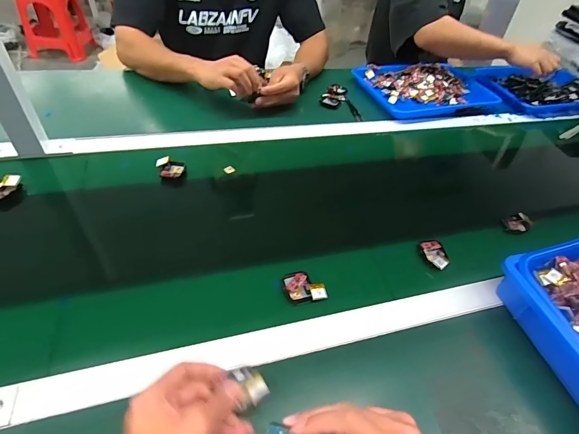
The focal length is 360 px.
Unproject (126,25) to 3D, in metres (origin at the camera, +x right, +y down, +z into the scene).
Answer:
(-0.369, -0.438, 0.862)

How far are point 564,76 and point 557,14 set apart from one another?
0.222 metres

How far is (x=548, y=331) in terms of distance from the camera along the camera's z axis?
40.1 cm

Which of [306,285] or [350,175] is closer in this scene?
[306,285]

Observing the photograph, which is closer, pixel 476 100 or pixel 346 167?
pixel 476 100

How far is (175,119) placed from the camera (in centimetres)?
92.7

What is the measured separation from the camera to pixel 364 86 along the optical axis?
90.1 cm

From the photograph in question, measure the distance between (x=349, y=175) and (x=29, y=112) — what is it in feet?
3.069

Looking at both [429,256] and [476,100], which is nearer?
[429,256]

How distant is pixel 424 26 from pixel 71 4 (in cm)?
235.8

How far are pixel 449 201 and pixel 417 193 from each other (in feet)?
0.415

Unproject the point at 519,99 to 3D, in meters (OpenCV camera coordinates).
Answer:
(0.597, -0.303, 0.896)

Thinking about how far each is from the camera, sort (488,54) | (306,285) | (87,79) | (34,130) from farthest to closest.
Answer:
(87,79), (488,54), (34,130), (306,285)

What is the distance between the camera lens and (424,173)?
47.99 inches

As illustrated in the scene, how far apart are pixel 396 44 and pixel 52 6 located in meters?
2.245

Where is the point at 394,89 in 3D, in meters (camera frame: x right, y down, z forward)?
(0.268, -0.321, 0.896)

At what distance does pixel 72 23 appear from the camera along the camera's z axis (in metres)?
2.376

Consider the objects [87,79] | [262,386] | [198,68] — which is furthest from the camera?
[87,79]

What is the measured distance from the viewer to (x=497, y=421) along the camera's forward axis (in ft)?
1.207

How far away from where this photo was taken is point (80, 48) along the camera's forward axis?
2429mm

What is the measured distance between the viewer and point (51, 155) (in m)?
0.641

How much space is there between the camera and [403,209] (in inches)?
50.79

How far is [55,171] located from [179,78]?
1.013ft
